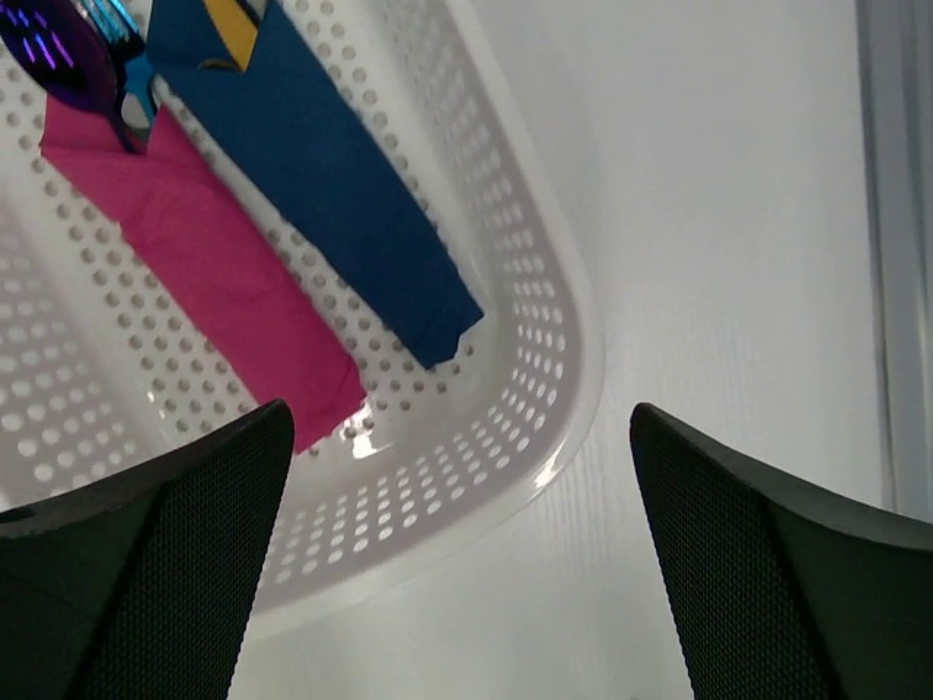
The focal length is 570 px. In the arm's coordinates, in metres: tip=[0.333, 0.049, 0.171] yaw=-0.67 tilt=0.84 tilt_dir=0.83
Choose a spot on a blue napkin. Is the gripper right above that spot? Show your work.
Blue napkin: at (277, 115)
Going straight down, the gripper lands at: (440, 373)
Offset right in the image ≈ -0.078 m
Offset up in the image ≈ 0.123 m
Image right, in the arm's axes = (cos(yaw), sin(yaw)) = (cos(-0.67), sin(-0.67)) = (0.784, -0.621)
Image up, in the arm's axes = (-sin(yaw), cos(yaw)) = (0.621, 0.784)
Move = offset right × image right + offset up × image up = -0.078 × (0.784, -0.621) + 0.123 × (0.621, 0.784) = (0.015, 0.145) m
Target = tip + move = (0.333, 0.049) + (0.015, 0.145) = (0.348, 0.194) m
Distance to move = √(0.015² + 0.145²) = 0.146 m
Lined up (within 0.02 m)? 0.146 ≥ 0.02, so no
